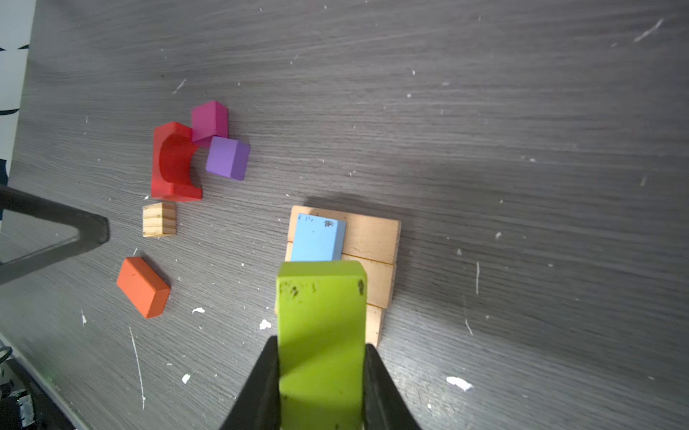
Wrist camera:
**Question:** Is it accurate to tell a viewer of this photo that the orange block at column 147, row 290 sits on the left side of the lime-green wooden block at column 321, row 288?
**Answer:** yes

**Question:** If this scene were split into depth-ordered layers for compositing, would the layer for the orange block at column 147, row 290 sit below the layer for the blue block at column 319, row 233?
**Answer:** yes

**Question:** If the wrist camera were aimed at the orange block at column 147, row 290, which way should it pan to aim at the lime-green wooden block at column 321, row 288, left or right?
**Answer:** right

